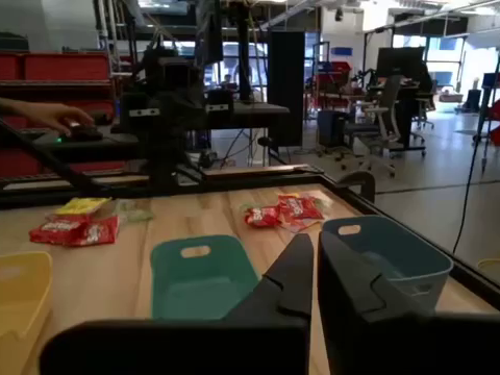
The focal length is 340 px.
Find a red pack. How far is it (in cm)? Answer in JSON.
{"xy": [261, 218], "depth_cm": 58.4}
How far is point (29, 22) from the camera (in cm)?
310.6
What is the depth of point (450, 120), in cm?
497.2
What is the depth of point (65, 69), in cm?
230.4
